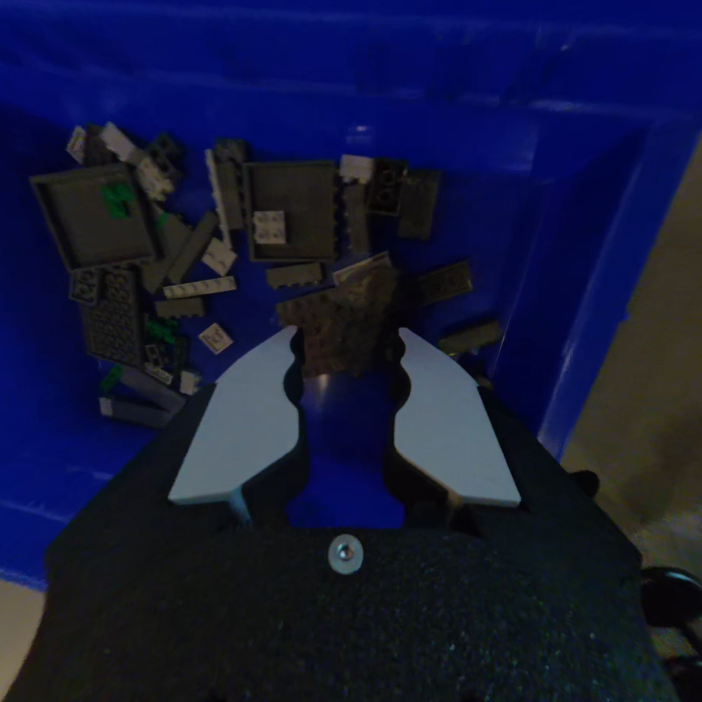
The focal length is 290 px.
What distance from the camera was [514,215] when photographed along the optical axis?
0.475 ft

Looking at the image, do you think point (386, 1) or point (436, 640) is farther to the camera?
point (386, 1)

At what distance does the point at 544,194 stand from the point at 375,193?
8.0 centimetres

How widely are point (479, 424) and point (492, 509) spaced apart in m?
0.024

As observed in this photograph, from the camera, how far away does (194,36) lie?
0.286ft

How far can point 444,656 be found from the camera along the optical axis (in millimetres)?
39

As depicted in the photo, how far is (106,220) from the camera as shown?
0.533 feet

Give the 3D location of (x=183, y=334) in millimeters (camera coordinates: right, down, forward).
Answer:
(-110, -11, 193)

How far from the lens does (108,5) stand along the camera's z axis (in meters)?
0.081

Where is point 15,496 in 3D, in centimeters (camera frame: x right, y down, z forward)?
(-17.9, 7.7, 15.7)

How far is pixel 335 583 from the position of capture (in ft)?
0.150

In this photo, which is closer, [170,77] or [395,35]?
[395,35]

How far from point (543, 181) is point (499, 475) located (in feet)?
0.461

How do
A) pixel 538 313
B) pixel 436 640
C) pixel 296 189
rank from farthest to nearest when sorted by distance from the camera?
pixel 296 189 → pixel 538 313 → pixel 436 640

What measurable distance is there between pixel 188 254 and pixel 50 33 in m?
0.089

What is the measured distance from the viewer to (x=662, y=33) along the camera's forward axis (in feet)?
0.219

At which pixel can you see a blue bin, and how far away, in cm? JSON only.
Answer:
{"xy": [569, 265], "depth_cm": 11.8}

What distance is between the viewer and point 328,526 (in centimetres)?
16.1
